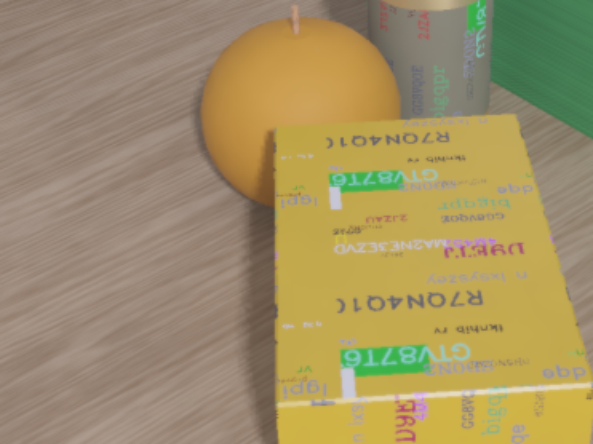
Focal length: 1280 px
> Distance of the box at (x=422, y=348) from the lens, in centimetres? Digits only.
32.8
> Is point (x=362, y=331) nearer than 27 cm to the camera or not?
no
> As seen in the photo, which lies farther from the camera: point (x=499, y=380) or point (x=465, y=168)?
point (x=465, y=168)
